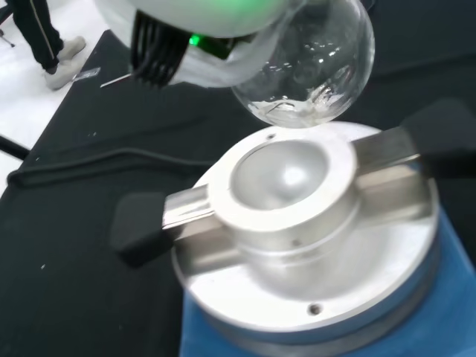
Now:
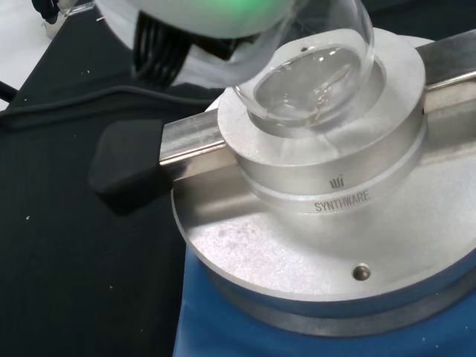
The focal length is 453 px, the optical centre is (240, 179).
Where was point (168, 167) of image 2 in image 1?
[170, 230]
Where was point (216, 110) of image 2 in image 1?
[207, 185]
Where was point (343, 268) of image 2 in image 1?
[302, 306]
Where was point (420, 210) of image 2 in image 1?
[358, 261]
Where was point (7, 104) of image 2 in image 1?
[20, 162]
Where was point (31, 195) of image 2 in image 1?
[45, 248]
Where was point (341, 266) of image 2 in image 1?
[301, 305]
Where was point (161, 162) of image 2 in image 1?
[164, 227]
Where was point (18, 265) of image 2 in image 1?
[35, 310]
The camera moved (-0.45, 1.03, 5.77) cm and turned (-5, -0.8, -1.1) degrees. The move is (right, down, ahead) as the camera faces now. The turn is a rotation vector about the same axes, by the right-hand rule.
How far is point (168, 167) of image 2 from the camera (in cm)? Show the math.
Same point in image 1: (170, 230)
Lens distortion: small
With the camera's turn undone = (170, 230) rotated by (5, 0.8, 1.1) degrees = (176, 189)
Parallax in y = 189 - 167 = 22 px
Pixels from centre = 189 - 179 = 10 px
Depth = (focal length * move down - pixels from centre * move ahead) / parallax = (453 * 1.03 - 10 * 5.77) / 22 = (466.59 - 57.7) / 22 = 408.89 / 22 = 18.6 cm
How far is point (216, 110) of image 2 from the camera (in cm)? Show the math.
Same point in image 1: (207, 185)
Lens distortion: small
With the camera's turn undone = (207, 185) rotated by (5, 0.8, 1.1) degrees = (214, 145)
Parallax in y = 145 - 110 = 35 px
Pixels from centre = 145 - 179 = -34 px
Depth = (focal length * move down - pixels from centre * move ahead) / parallax = (453 * 1.03 - (-34) * 5.77) / 35 = (466.59 - (-196.18)) / 35 = 662.77 / 35 = 18.9 cm
